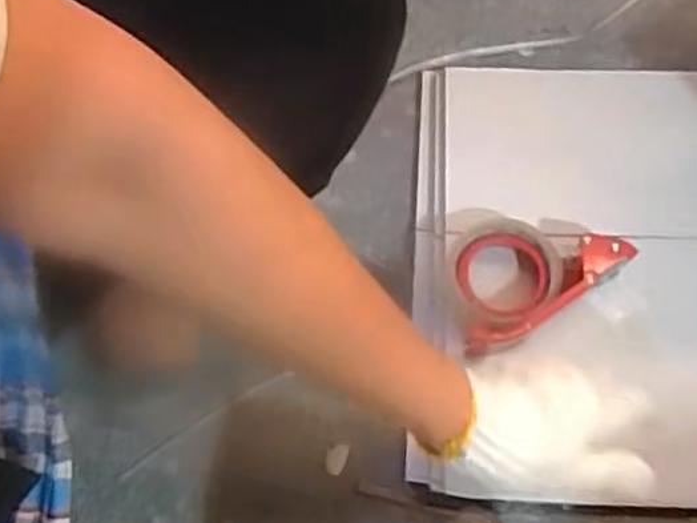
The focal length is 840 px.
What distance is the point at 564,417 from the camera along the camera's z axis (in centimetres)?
44.4

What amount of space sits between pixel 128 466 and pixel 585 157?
1.534 feet

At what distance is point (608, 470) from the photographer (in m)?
0.455

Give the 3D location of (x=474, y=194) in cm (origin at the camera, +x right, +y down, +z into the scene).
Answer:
(10.8, -5.7, 72.8)

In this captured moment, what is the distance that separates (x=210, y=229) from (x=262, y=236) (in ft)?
0.069

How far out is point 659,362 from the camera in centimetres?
69.1

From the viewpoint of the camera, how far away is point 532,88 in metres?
0.764

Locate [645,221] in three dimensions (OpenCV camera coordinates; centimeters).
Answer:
(25.4, -3.4, 72.3)

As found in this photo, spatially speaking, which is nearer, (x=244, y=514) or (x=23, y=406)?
(x=23, y=406)

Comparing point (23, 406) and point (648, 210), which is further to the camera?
point (648, 210)

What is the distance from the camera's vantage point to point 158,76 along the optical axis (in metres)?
0.303

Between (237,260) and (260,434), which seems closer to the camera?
(237,260)

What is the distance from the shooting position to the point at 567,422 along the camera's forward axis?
0.443m

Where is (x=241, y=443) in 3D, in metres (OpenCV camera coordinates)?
(-0.089, 0.151, 0.697)

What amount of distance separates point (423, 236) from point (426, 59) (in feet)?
0.585

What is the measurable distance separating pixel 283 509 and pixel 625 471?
32.3 centimetres

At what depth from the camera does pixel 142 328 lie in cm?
65.8

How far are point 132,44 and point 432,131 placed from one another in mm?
521

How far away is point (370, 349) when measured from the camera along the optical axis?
1.226ft

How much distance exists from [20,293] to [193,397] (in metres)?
0.310

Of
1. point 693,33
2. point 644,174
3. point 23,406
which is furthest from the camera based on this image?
point 693,33

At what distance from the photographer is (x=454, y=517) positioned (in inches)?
26.98

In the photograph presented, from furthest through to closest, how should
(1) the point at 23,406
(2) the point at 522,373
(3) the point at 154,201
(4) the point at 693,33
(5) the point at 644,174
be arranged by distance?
(4) the point at 693,33, (5) the point at 644,174, (2) the point at 522,373, (1) the point at 23,406, (3) the point at 154,201
